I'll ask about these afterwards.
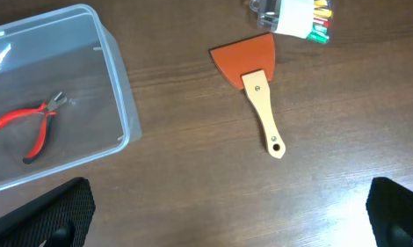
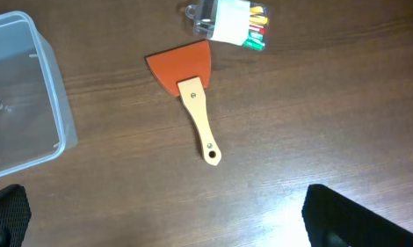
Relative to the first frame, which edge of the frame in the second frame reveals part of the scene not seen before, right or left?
right
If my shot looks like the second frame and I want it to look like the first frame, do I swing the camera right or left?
left
